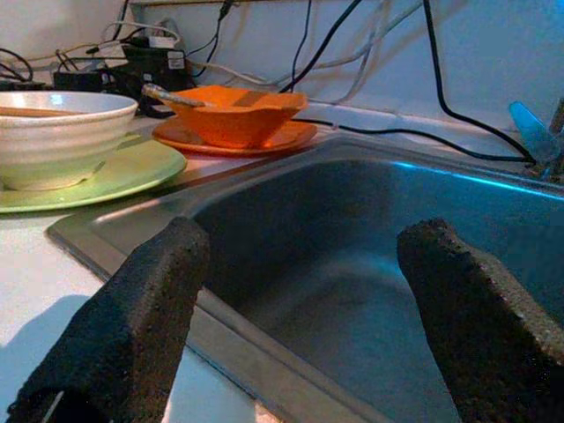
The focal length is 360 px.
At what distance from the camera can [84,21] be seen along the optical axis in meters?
0.776

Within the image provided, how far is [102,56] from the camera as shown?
2.295 feet

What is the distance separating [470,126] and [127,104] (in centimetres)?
41.9

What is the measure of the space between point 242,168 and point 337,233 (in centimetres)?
16.7

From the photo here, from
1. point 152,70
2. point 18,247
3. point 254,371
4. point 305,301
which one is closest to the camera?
point 254,371

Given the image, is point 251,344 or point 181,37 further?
point 181,37

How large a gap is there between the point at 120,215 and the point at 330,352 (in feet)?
0.858

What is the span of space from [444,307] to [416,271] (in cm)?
1.5

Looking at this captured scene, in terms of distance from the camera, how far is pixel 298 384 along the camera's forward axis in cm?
13.7

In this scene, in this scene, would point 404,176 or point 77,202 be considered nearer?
point 77,202

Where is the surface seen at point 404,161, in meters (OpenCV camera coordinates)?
(0.158, -0.060, 0.450)

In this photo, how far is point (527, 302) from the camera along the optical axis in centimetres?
6.4

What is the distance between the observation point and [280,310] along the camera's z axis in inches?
16.64

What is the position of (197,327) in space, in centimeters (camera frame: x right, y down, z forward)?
(-3.8, 5.5, 16.3)

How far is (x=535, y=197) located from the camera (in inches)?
14.80

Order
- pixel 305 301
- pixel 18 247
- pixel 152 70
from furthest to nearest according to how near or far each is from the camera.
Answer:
pixel 152 70, pixel 305 301, pixel 18 247

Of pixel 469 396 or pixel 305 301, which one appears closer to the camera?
pixel 469 396

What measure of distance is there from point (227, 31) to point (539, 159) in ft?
1.858

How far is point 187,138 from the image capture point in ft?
1.485

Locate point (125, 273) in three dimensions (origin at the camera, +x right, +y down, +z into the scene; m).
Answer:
(-0.030, 0.013, 0.069)

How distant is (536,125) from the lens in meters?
0.368

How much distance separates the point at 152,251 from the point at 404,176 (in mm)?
420

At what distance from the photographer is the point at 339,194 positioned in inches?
18.13
